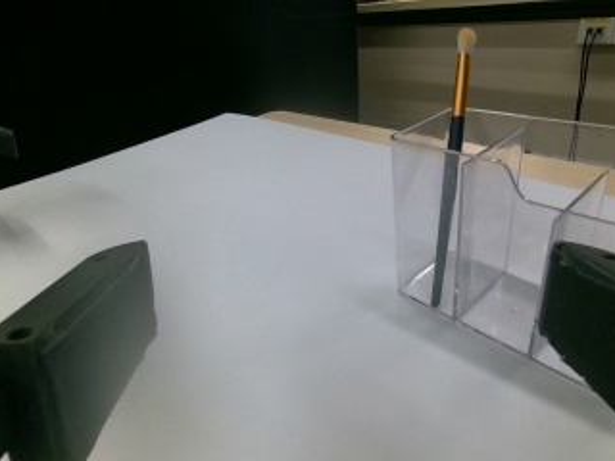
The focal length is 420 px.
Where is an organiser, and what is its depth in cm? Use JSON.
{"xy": [602, 187], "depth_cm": 19.1}
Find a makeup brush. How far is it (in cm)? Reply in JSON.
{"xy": [466, 39], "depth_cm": 22.7}
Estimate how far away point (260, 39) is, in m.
1.176
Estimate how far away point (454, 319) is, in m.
0.230
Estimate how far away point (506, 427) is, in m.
0.174
